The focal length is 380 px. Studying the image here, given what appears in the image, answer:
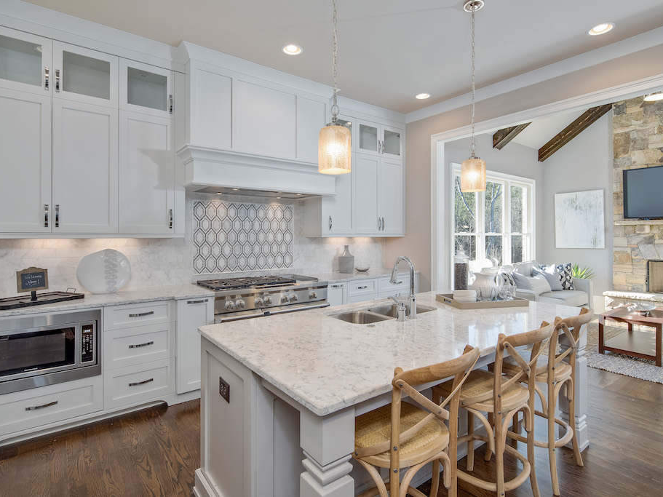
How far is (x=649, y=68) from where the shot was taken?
2.79 metres

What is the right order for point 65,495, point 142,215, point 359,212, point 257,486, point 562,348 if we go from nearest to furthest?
1. point 257,486
2. point 65,495
3. point 562,348
4. point 142,215
5. point 359,212

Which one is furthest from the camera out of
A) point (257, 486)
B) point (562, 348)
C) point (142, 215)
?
point (142, 215)

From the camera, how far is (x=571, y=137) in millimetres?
6758

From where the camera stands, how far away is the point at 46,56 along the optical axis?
2.60 metres

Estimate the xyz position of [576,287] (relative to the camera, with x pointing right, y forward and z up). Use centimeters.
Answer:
(385, 590, -62)

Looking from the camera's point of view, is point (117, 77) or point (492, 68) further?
point (492, 68)

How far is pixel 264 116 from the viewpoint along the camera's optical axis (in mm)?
3380

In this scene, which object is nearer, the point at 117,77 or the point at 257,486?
the point at 257,486

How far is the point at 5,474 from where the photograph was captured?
211 centimetres

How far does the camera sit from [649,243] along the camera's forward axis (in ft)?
18.8

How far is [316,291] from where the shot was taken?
362cm

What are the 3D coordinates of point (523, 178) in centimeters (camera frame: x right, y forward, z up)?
(349, 680, 127)

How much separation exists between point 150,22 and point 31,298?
208 centimetres

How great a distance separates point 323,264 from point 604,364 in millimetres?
3087

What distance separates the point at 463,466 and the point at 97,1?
11.9ft

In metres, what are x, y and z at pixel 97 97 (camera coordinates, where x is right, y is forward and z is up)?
(-1.72, 2.79, 1.11)

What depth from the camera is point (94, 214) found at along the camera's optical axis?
2.78 metres

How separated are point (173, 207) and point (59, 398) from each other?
1549 mm

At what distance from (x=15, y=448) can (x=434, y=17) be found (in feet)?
12.9

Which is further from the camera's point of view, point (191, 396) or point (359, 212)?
point (359, 212)

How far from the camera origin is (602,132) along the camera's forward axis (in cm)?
635

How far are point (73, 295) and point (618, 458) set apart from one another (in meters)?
3.65
